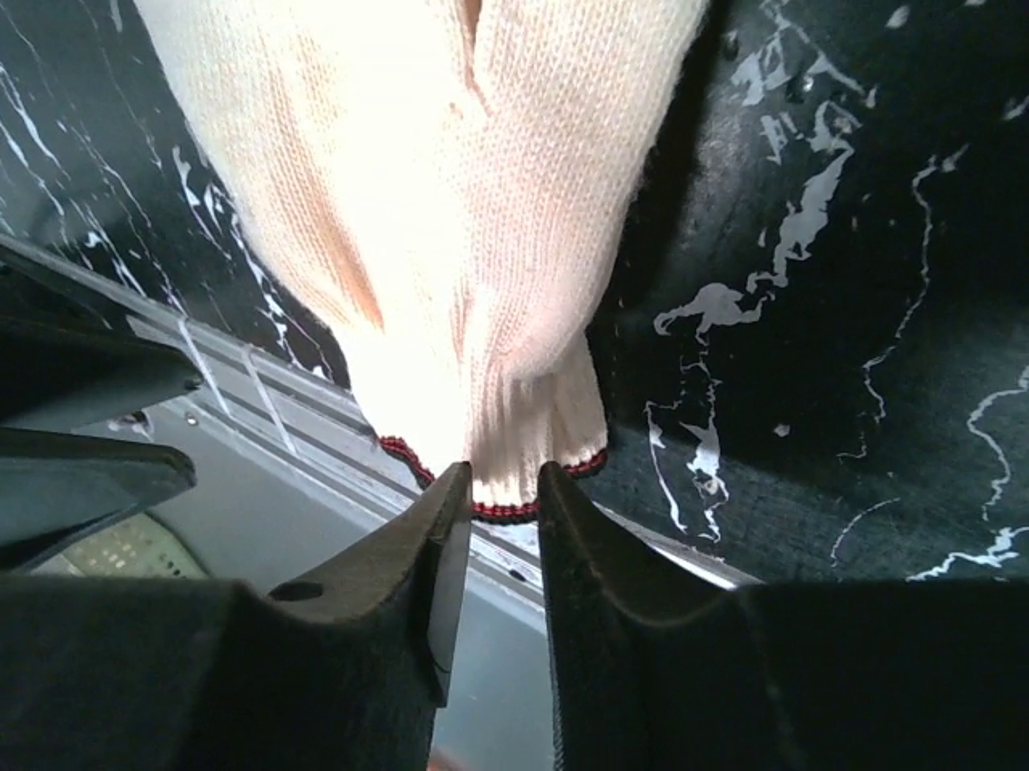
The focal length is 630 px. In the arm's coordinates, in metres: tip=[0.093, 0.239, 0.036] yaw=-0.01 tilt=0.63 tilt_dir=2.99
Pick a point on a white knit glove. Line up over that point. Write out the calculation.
White knit glove: at (430, 164)
Going straight down, the gripper lands at: (505, 475)
Offset right in the picture ≈ -0.019 m
Offset up in the picture ≈ 0.070 m
Picture right, in the arm's axes = (cos(yaw), sin(yaw)) = (cos(-0.01), sin(-0.01)) = (1.000, -0.010)
Picture up, in the arm's axes = (-sin(yaw), cos(yaw)) = (0.010, 1.000)
Move = offset right · picture right + offset up · picture up = -0.019 · (1.000, -0.010) + 0.070 · (0.010, 1.000) = (-0.018, 0.070) m
Target = tip + move = (0.093, 0.239) + (-0.018, 0.070) = (0.075, 0.309) m
Distance to move = √((-0.018)² + 0.070²) = 0.072 m
Lined up already (within 0.02 m)? 0.072 ≥ 0.02, so no
